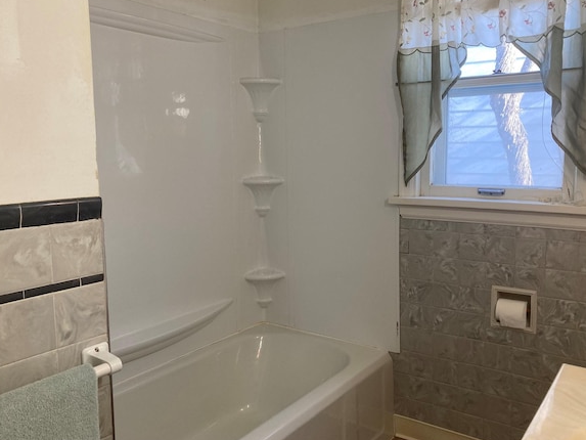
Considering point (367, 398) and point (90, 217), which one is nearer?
point (90, 217)

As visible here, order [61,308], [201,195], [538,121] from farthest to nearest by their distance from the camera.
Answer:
[201,195] → [538,121] → [61,308]

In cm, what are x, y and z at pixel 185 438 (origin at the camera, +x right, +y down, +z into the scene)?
(-47, 96, 225)

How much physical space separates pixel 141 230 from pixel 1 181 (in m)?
1.29

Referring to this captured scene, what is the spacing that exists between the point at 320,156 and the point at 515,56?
3.18 feet

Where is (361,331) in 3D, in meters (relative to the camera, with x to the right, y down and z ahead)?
(0.34, 0.54, 2.48)

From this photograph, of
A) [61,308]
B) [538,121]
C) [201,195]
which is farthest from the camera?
[201,195]

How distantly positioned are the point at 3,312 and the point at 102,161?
117 cm

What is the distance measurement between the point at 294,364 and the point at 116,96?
1.51m

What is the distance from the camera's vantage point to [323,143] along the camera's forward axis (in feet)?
8.17

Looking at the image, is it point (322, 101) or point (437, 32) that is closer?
point (437, 32)

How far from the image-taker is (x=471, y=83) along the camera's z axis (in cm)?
211

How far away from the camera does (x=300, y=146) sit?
2570 millimetres

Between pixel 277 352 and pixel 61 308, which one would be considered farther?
pixel 277 352

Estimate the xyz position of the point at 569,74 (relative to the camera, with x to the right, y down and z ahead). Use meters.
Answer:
(0.99, -0.52, 1.79)

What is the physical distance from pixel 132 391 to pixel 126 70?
130 centimetres

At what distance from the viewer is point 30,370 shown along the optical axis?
0.96m

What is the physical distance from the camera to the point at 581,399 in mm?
1011

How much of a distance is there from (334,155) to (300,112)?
30 cm

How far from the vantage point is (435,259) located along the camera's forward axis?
2.22 metres

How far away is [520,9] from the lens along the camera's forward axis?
184cm

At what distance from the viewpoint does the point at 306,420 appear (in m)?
1.86

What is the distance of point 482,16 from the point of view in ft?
6.35
